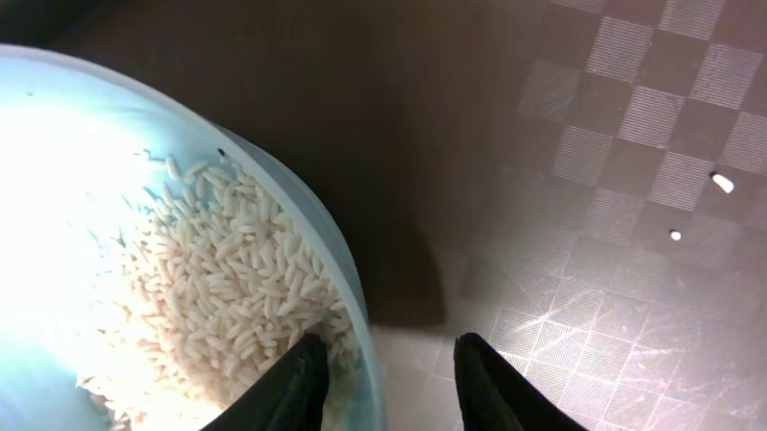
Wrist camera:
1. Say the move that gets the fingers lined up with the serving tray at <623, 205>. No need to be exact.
6 centimetres to the right, 3 centimetres up.
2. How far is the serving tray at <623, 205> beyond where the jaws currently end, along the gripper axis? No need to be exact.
About 2 centimetres.
